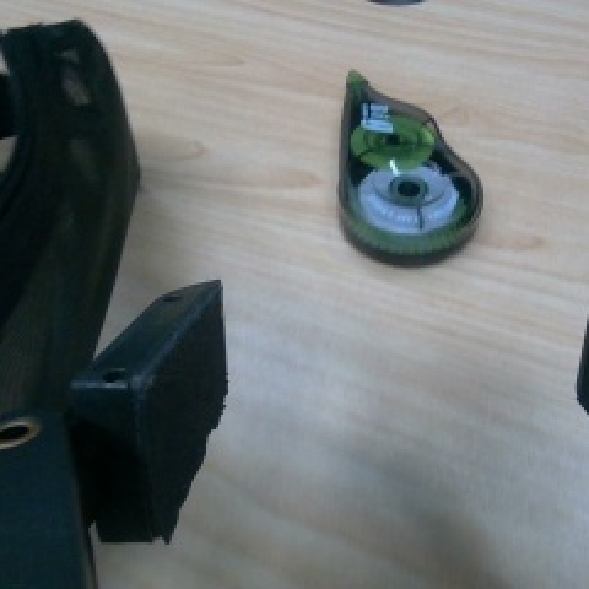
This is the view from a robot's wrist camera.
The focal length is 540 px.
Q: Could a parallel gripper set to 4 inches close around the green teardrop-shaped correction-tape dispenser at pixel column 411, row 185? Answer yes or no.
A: Yes.
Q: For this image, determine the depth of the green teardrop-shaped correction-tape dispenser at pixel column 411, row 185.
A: About 18.0 centimeters from the camera.
